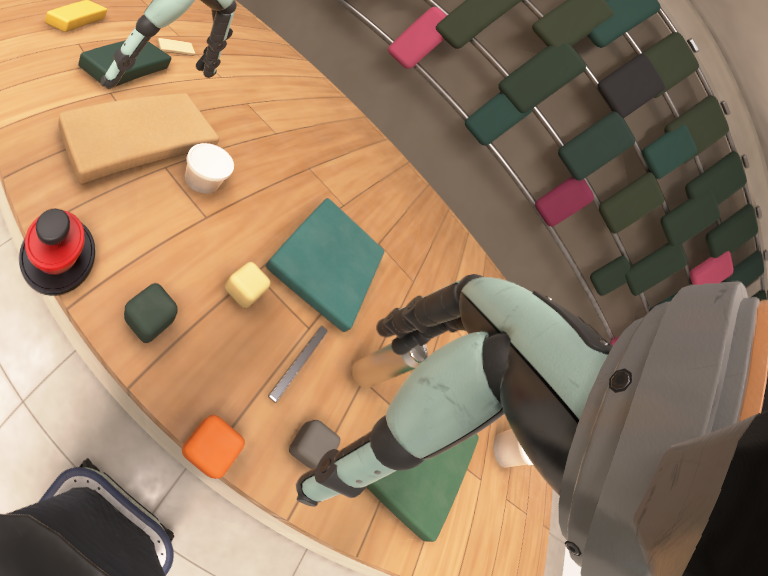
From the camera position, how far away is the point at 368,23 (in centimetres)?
148.3

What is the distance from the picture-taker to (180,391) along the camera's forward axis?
13.91 inches

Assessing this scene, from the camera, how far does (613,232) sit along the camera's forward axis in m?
1.607

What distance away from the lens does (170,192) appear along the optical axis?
0.471 meters

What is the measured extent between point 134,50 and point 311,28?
7.824 feet

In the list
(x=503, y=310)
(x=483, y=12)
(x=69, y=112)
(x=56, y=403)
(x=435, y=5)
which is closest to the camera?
(x=503, y=310)

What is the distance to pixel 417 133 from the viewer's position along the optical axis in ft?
6.493

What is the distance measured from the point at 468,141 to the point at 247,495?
2.119m

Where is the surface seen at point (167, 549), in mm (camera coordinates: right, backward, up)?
(-607, -535, -733)

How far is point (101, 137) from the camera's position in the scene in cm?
35.9

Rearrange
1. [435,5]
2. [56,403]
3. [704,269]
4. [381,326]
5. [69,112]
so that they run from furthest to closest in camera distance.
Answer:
[704,269] → [435,5] → [56,403] → [69,112] → [381,326]

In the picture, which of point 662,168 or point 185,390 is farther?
point 662,168

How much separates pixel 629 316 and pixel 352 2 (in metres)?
3.150

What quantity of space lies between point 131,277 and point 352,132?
3.163ft

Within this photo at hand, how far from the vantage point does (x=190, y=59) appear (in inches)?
25.81

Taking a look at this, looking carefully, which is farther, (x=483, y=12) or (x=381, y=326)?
(x=483, y=12)

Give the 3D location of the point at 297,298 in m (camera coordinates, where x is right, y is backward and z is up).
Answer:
(-0.159, -0.577, -0.019)

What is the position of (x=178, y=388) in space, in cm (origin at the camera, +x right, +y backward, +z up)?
(-27.4, -35.3, -13.4)

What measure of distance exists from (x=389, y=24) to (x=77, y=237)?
2.166 m

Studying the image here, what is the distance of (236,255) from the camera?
1.714 feet

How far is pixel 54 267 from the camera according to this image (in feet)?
0.812

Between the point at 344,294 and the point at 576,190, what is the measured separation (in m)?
1.646
